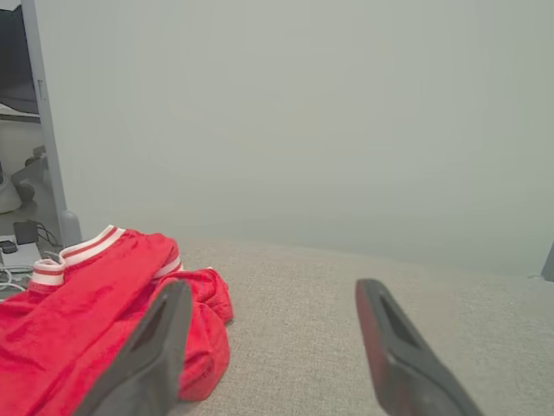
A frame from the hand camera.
Compute the depth of the spot at pixel column 259, row 409 in camera coordinates. Reply in plain English.
=> The photo places the spot at pixel column 259, row 409 at a depth of 0.265 meters.
Compute the depth of the spot at pixel column 347, row 169 in camera coordinates. Reply in plain English.
=> The photo places the spot at pixel column 347, row 169 at a depth of 0.775 meters.
Compute the depth of the spot at pixel column 293, row 76 in camera coordinates. Reply in plain English.
=> The photo places the spot at pixel column 293, row 76 at a depth of 0.743 meters.
